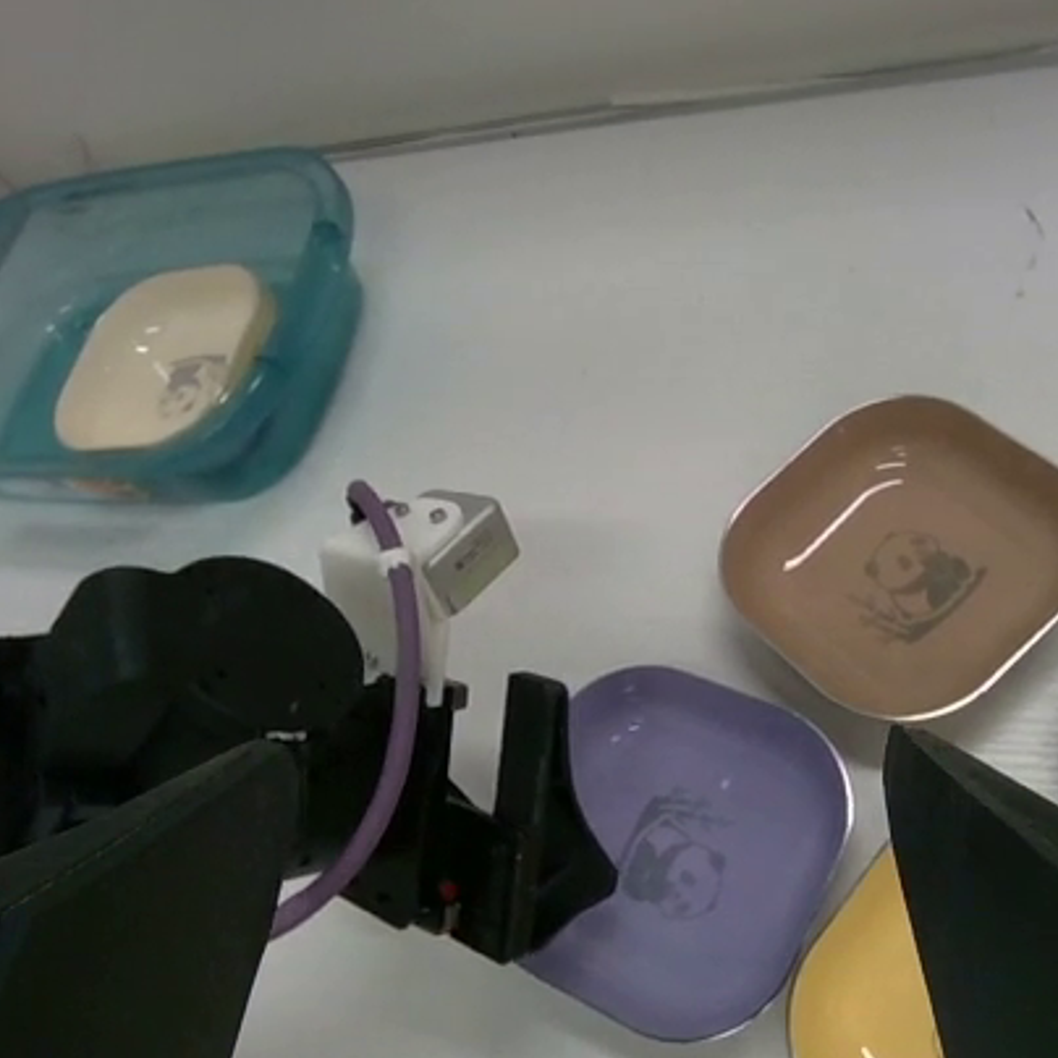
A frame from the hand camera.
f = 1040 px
[request] Splitting the image down the middle, would the left piece hold less or more of the purple plate at <713, 794> than the right piece?
[reply] less
[request] Is the brown plate at <917, 546> closer to the left or right edge of the photo?
[reply] right
[request] The purple plate at <713, 794> never gets reached by a sideways scan starting at the image centre if the scan goes which way, right or left?
[reply] left
[request] With columns numbered from the left edge, is the column shift that would bring the brown plate at <917, 546> to the centre positive or negative?
[reply] negative
